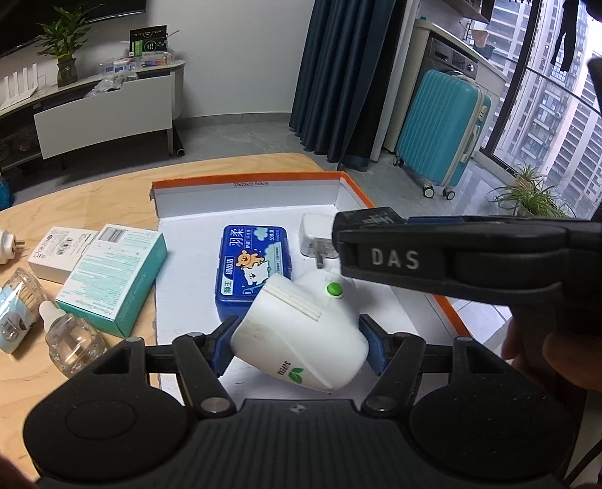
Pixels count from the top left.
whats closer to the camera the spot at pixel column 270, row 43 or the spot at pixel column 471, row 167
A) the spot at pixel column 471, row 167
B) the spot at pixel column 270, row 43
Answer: B
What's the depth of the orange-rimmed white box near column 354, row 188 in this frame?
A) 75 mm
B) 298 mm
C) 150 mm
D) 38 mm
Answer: B
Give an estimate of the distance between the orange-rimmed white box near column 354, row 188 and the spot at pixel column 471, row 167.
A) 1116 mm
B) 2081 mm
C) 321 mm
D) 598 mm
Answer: B
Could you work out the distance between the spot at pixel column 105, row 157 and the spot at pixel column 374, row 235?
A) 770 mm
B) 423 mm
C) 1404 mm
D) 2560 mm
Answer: C
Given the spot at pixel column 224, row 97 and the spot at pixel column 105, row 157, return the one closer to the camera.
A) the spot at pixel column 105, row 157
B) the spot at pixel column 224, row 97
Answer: A
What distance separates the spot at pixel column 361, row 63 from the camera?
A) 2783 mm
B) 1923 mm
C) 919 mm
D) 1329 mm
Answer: C
